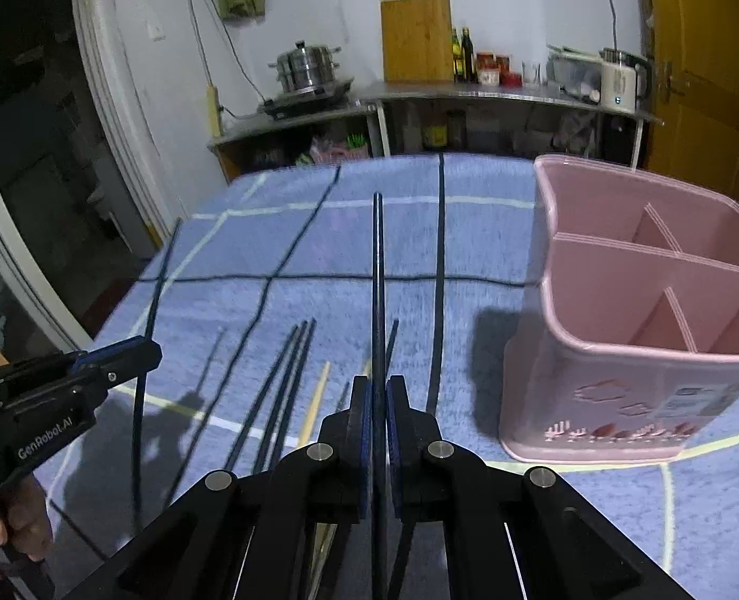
As the crow flies, the spot at pixel (300,385) to the pink utensil holder @ (654,309) is 228 mm.
The estimated depth of the pink utensil holder @ (654,309) from the camera is 116 mm.
By my estimate, the spot at pixel (597,136) is 1122 mm from the camera.
The distance from the camera to the spot at pixel (405,374) is 219 mm.
